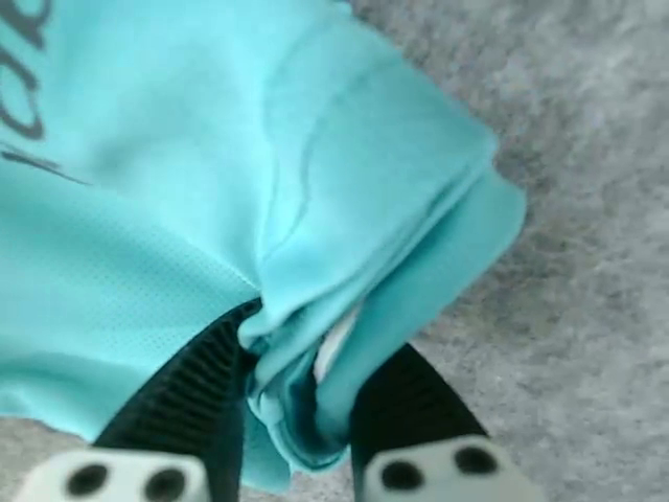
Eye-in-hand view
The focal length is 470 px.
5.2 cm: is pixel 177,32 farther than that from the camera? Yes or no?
yes
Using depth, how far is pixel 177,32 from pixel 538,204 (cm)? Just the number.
7.9
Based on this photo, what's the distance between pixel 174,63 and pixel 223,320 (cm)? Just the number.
5.8
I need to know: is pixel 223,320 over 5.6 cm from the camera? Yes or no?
yes
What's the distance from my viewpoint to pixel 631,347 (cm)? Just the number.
11.9
